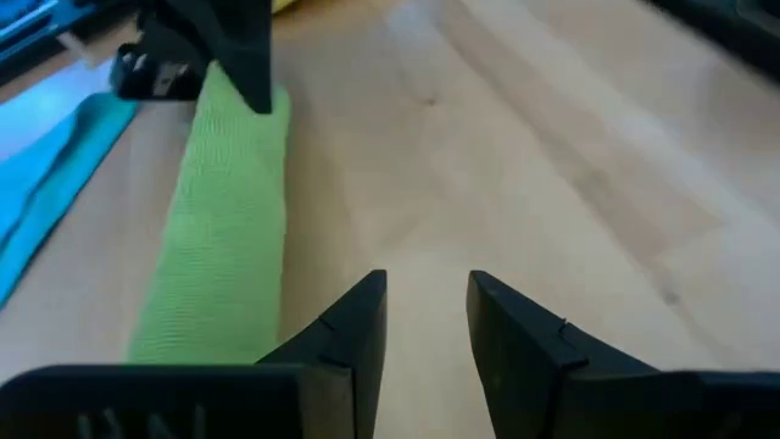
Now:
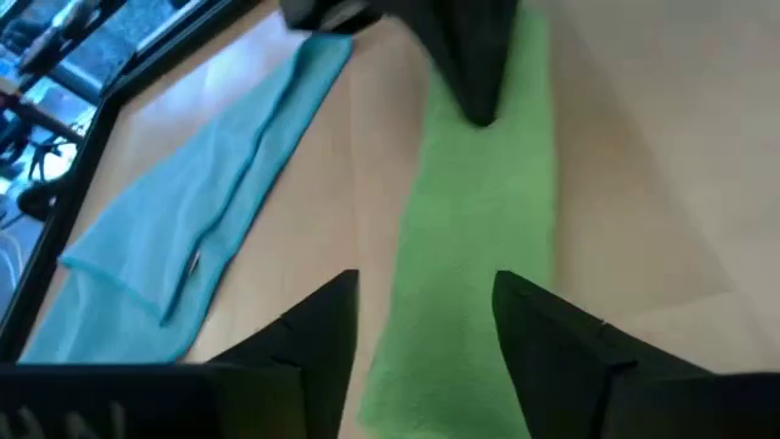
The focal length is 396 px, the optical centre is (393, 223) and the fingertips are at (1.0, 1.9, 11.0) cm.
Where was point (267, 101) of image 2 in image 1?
[44, 159]
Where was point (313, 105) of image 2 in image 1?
[91, 166]
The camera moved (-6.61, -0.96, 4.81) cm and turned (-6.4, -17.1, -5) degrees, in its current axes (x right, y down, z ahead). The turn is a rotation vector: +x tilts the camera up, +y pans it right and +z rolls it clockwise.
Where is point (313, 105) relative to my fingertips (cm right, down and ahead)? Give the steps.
In image 1: (91, 166)
Lens distortion: small
Corrected for the turn = (91, 166) rotated by (6.4, 17.1, 5) degrees = (249, 114)
Parallax in x = 249 - 313 = -64 px
Pixels from centre = 249 - 393 = -144 px
Depth = (focal length × move right - pixels from centre × move ahead) / parallax = (396 × (-6.61) - (-144) × 4.81) / (-64) = (-2617.56 - (-692.64)) / (-64) = -1924.92 / (-64) = 30.1 cm
Right of the camera = (x - centre x) × depth / focal length = (313 - 393) × 30.1 / 396 = -6.1 cm
Down from the camera = (y - centre y) × depth / focal length = (105 - 223) × 30.1 / 396 = -9.0 cm
Offset = (right, down, depth) - fingertips = (-6.1, -9.0, 30.1) - (1.0, 1.9, 11.0) = (-7.1, -10.9, 19.1) cm
Would closing now pinch that exact spot? no
